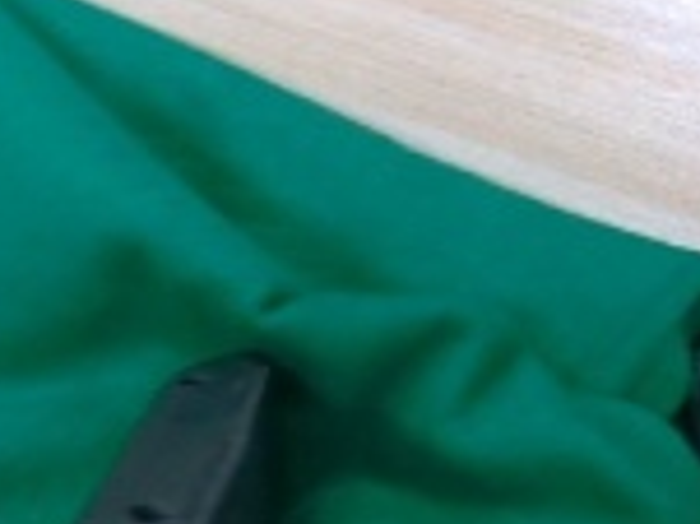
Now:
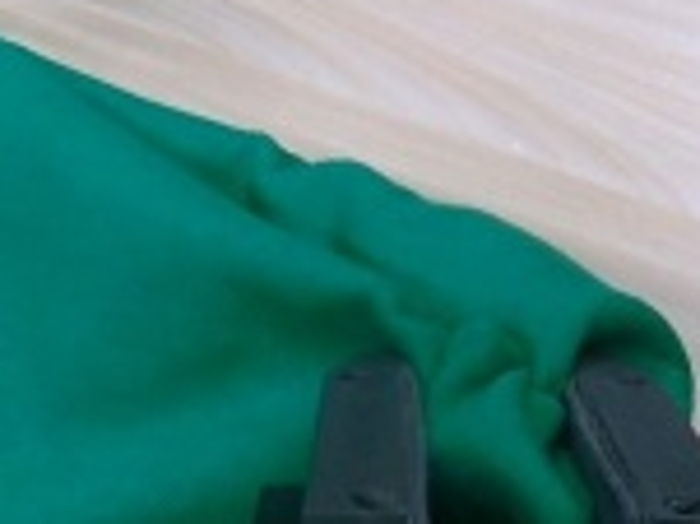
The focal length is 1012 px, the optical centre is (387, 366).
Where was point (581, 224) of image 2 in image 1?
out of view
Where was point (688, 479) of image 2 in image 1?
on the gripper
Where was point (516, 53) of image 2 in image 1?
out of view
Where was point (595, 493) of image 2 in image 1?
on the gripper
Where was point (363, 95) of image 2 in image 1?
out of view
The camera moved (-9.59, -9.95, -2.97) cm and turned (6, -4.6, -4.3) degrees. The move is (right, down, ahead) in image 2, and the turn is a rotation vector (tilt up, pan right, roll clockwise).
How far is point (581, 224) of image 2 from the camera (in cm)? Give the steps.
Match in image 1: out of view, so can't triangulate
Depth by eye ≈ 26.1 cm
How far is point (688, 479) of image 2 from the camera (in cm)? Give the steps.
Match in image 1: it moves with the camera, so can't triangulate
Depth by eye ≈ 8.1 cm
